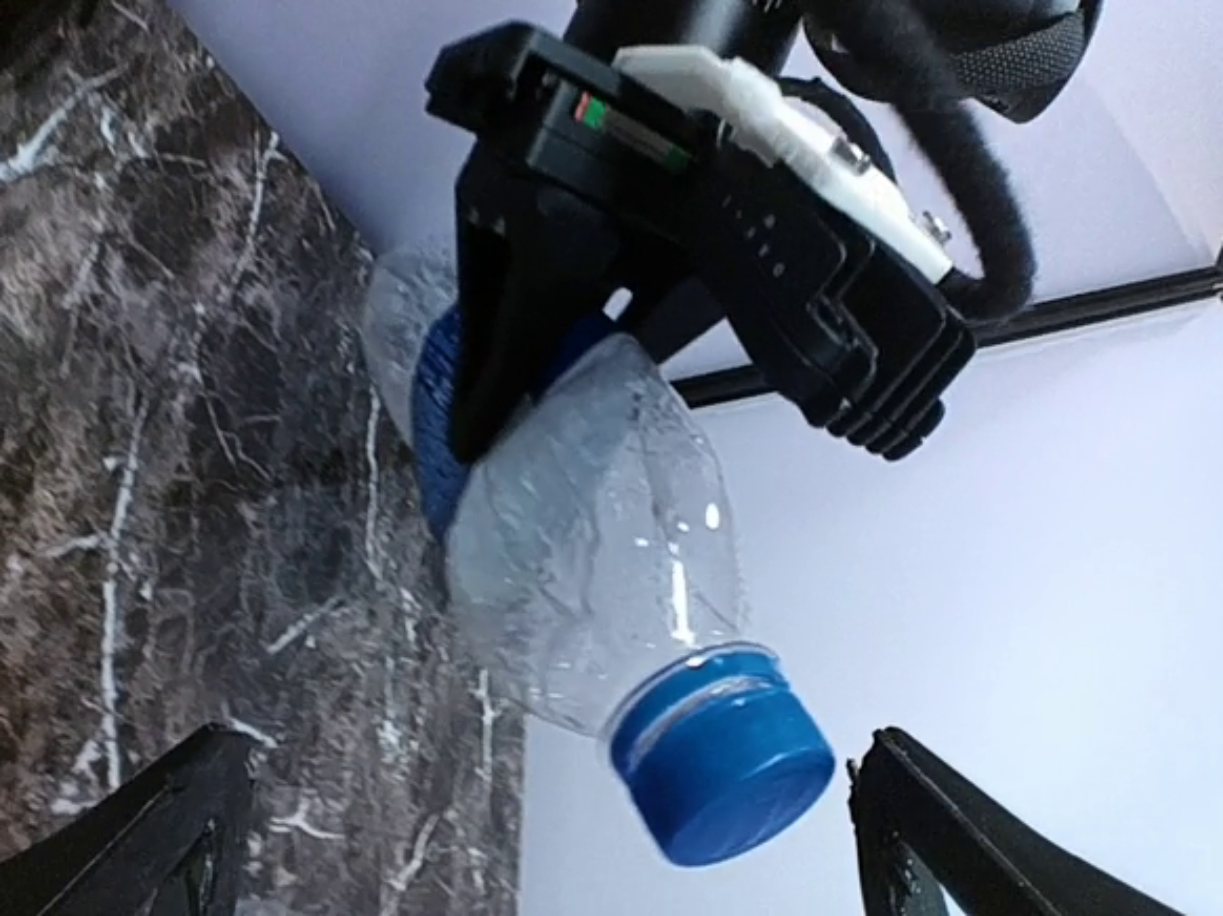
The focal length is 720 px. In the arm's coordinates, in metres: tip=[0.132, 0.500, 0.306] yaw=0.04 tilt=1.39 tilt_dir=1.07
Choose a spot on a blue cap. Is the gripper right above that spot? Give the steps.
Blue cap: at (723, 759)
Where the gripper would land: (554, 778)
Gap right in the image ≈ -0.003 m
Gap up in the image ≈ 0.001 m
Image right, in the arm's axes = (cos(yaw), sin(yaw)) = (cos(0.04), sin(0.04)) = (0.999, 0.040)
Image up, in the arm's axes = (-sin(yaw), cos(yaw)) = (-0.040, 0.999)
Move = gap right × image right + gap up × image up = -0.003 × (0.999, 0.040) + 0.001 × (-0.040, 0.999) = (-0.003, 0.001) m
New position = tip + move = (0.132, 0.500) + (-0.003, 0.001) = (0.129, 0.501) m
Length of the move = √((-0.003)² + 0.001²) = 0.003 m
Lined up (within 0.02 m)? 0.003 < 0.02, so yes
